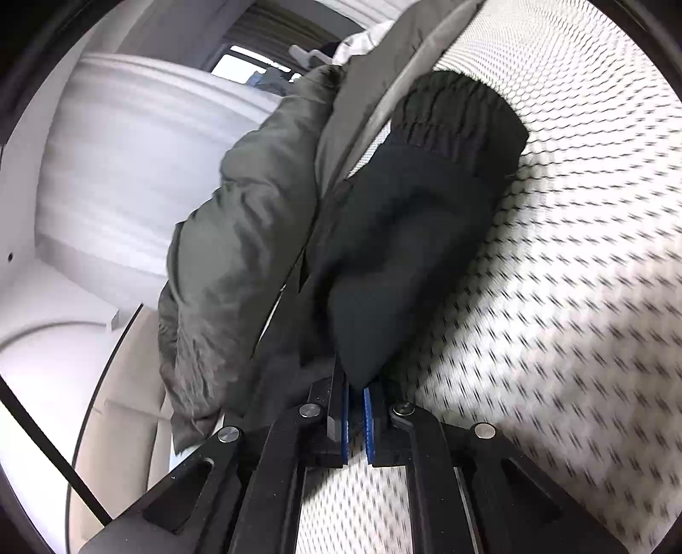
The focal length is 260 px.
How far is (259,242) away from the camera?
0.441 metres

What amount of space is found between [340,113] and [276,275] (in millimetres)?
330

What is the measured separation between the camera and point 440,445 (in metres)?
0.061

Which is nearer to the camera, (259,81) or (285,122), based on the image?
(285,122)

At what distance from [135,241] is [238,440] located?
6.595ft

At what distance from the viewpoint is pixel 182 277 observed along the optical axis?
529mm

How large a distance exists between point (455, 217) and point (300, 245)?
0.418 meters

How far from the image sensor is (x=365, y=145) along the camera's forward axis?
411 mm

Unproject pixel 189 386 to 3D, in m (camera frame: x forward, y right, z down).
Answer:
(0.699, -0.525, 0.306)

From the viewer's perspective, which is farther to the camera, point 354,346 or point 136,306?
point 136,306

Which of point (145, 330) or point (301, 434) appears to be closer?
point (301, 434)

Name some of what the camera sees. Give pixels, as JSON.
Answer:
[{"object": "elastic waistband", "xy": [455, 107]}]

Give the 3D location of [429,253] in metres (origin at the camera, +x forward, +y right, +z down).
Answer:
(0.097, 0.029, -0.014)

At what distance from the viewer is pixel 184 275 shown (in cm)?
52.3

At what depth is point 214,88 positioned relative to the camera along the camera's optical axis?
1027 mm

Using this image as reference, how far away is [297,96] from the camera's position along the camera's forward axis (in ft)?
1.516

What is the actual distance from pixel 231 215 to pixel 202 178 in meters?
1.305

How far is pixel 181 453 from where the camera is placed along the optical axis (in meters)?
0.739
